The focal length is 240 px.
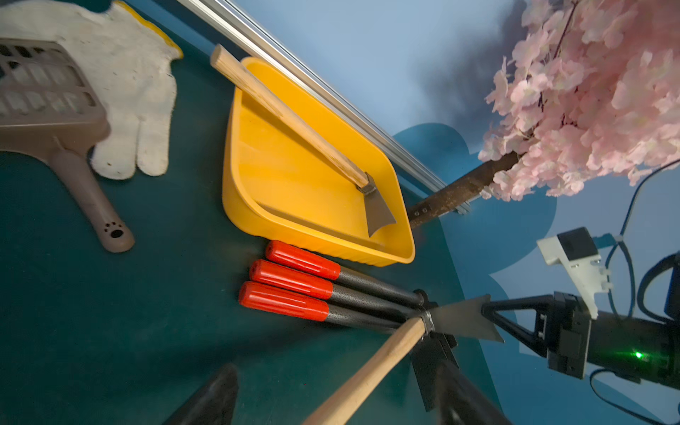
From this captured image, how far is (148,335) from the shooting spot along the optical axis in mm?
198

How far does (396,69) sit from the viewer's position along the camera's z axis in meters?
0.44

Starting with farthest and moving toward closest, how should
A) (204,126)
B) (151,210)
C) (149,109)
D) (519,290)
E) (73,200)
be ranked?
(519,290), (204,126), (149,109), (151,210), (73,200)

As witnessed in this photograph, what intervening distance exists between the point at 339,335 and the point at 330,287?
2.72 inches

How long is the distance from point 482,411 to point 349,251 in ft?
0.92

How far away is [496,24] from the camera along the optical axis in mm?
394

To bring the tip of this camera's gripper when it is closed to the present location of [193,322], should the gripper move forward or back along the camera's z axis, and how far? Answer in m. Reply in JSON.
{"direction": "forward", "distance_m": 0.127}

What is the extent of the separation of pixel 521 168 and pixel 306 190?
0.38 metres

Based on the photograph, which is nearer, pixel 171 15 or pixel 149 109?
pixel 149 109

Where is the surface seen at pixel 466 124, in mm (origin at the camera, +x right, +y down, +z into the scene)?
(311, -238, 565)

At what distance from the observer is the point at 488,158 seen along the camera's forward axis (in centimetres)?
45.2

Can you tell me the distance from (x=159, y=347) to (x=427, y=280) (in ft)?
1.75

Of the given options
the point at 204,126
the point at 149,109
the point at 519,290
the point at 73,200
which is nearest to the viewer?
the point at 73,200

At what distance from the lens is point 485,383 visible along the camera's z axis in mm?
620

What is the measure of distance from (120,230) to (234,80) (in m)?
0.18

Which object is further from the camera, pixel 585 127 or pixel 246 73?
pixel 585 127

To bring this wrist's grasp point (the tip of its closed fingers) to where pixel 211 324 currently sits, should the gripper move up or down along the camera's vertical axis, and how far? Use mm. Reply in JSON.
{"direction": "down", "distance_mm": 34}

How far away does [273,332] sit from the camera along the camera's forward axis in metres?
0.27

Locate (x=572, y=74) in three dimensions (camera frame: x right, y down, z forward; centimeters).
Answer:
(31.6, -19.7, 31.8)

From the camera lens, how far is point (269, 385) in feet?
0.81

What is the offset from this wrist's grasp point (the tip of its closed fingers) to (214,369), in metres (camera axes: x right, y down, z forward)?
(-0.113, 0.069, 0.125)

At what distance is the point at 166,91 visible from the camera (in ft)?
0.90

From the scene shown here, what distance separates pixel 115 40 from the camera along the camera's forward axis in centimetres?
25.8

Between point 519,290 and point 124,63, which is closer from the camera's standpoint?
point 124,63

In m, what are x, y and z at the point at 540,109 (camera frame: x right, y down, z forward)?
(0.318, -0.176, 0.368)

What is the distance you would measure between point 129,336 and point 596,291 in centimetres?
44.0

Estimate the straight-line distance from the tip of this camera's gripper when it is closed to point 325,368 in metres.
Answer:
0.23
